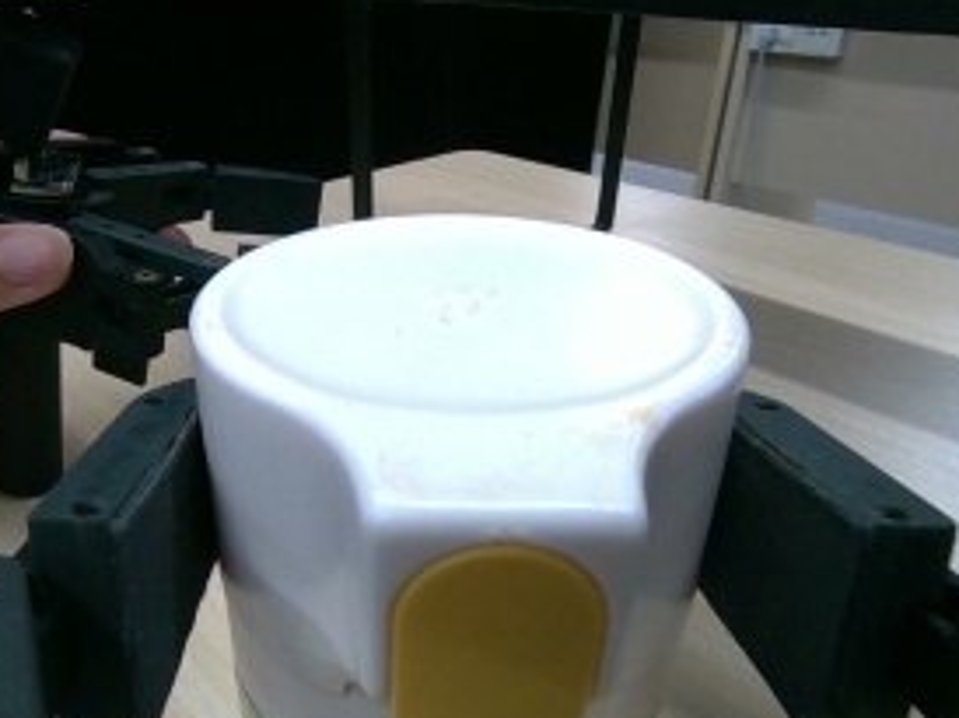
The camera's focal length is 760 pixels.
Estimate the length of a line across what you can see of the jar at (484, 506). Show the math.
Real span ≈ 5.3 cm
Opposite edges: (218, 506), (712, 506)
Span in pixels = 712 - 218 = 494 px
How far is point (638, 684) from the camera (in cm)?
8.2
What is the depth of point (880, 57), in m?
1.15
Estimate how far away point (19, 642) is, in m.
0.06
